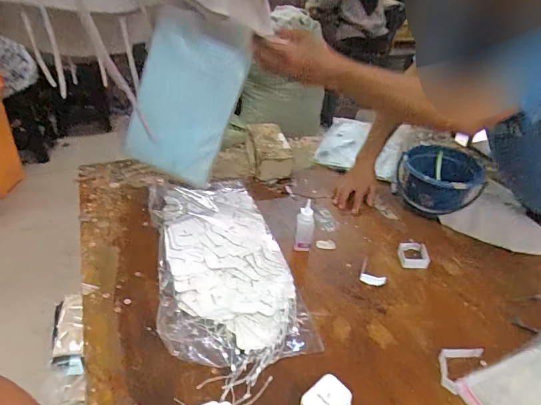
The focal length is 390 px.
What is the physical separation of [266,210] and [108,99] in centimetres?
197.4

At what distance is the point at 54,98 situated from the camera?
2377 mm

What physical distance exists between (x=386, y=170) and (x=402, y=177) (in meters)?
0.068

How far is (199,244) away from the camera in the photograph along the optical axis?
0.814 m

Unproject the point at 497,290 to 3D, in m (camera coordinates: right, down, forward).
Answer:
(0.474, 0.185, 0.818)

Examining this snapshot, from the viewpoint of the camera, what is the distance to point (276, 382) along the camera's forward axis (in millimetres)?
641

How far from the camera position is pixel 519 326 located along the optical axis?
73.7 centimetres

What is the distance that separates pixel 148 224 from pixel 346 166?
59.3 centimetres

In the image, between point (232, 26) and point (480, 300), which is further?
point (480, 300)

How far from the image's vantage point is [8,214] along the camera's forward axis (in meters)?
2.102

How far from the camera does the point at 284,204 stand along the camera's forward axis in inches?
41.17

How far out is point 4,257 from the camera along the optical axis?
78.97 inches

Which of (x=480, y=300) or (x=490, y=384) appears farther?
(x=480, y=300)

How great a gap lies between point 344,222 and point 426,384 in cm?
43.4

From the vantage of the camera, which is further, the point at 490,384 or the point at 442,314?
the point at 442,314

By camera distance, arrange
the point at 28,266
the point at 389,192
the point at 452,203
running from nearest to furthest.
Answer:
the point at 452,203, the point at 389,192, the point at 28,266

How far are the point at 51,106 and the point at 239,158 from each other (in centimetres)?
178.3

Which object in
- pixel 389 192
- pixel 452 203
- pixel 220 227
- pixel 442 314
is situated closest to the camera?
pixel 442 314

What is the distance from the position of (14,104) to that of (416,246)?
227.6cm

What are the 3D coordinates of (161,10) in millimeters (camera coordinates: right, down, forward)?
(-189, -332, 678)

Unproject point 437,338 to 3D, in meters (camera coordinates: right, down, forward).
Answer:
(0.308, 0.250, 0.723)

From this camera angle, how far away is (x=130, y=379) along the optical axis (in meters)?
0.633

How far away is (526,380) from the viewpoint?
0.652 meters
